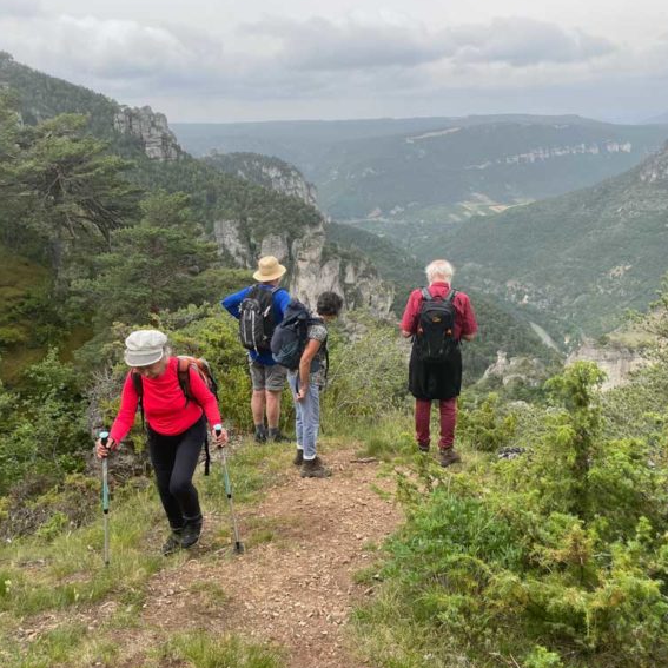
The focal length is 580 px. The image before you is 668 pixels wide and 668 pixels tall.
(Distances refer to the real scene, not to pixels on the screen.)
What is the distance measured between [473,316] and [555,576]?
123 inches

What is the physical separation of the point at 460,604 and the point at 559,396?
52.9 inches

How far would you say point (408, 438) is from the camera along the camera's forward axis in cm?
376

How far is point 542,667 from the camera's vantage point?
2.52 m

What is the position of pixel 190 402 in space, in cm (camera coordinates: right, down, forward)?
(-113, 54, 459)

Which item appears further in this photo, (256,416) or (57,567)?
(256,416)

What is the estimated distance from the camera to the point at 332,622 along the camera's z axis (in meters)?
3.76

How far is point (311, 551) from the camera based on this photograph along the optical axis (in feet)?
15.6

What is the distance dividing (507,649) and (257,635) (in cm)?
151

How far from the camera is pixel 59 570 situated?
457 cm

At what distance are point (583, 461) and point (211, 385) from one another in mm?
2879

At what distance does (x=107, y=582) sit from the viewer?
4255 mm

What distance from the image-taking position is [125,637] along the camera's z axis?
3.64 metres

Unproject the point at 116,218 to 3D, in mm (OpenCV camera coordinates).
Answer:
(-10945, -5792, 29348)

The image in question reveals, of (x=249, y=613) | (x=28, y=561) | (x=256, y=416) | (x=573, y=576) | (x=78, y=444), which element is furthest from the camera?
(x=78, y=444)

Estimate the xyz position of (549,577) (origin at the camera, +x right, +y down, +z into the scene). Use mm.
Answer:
(1106, 1252, 2991)

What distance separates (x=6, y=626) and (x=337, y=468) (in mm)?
3628

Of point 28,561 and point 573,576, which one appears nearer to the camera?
point 573,576

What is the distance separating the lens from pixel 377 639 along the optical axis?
344 centimetres

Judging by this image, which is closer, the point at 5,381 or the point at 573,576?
the point at 573,576

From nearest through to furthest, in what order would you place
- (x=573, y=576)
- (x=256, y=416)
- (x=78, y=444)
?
(x=573, y=576) < (x=256, y=416) < (x=78, y=444)

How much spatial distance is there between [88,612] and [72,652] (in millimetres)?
561

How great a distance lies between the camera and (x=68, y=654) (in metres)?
3.43
